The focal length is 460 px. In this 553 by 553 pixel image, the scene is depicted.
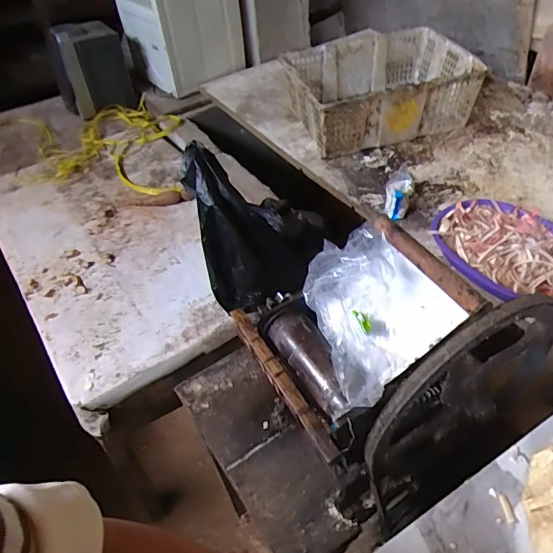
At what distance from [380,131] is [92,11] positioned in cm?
149.7

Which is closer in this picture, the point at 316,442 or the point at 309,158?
the point at 316,442

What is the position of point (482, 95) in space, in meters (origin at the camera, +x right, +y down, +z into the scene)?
(0.619, -0.546, 1.389)

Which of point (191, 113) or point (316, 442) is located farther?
point (191, 113)

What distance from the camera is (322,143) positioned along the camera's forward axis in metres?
1.209

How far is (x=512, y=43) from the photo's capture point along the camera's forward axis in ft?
4.688

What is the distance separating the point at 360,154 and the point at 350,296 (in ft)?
2.532

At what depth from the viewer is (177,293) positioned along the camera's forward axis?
0.984 metres

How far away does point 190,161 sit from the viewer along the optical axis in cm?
83.2

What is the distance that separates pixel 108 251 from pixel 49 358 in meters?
0.297

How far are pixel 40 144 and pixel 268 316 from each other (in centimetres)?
123.6

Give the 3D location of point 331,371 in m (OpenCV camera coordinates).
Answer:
(0.061, 0.107, 0.516)

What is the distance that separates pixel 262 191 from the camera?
117.7 cm

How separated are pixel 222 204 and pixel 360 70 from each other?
81.3 cm

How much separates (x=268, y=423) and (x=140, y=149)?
97.7cm

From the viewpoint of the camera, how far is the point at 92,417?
824 millimetres

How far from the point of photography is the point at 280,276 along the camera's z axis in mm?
854

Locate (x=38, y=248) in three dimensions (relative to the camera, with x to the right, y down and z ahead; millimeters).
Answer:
(-565, -66, 1097)

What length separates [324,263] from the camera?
22.02 inches

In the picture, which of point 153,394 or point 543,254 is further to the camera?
point 153,394

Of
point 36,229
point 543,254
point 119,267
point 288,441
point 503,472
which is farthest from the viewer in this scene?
point 36,229

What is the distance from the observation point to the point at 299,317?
577mm

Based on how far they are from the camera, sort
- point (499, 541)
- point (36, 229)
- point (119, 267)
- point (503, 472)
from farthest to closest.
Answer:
point (36, 229), point (119, 267), point (503, 472), point (499, 541)
